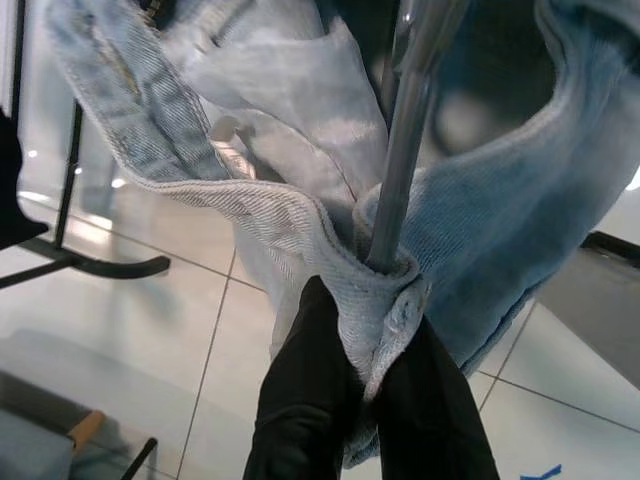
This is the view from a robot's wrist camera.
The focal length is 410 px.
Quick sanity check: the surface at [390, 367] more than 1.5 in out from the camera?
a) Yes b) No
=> a
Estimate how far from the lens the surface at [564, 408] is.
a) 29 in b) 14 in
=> a
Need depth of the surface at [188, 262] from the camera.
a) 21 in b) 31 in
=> b
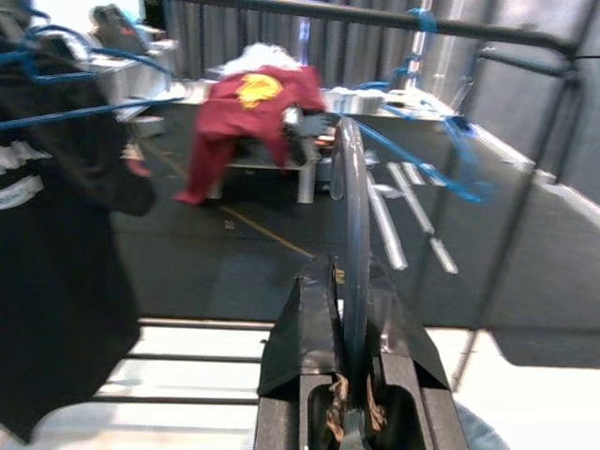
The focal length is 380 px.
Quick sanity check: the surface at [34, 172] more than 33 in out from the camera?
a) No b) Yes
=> a
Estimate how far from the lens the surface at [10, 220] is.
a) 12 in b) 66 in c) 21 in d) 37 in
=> c
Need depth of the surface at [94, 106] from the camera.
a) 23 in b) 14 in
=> a
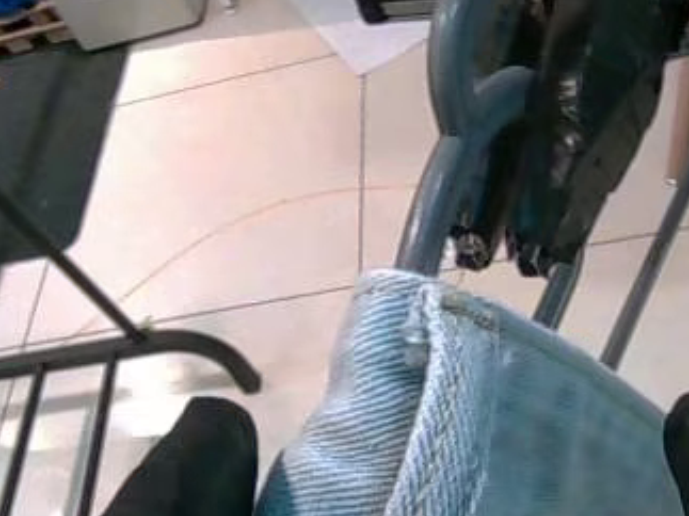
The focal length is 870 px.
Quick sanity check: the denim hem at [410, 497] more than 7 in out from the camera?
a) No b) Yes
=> a
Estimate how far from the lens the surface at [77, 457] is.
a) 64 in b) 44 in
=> b
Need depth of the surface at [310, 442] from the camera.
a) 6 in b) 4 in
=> b
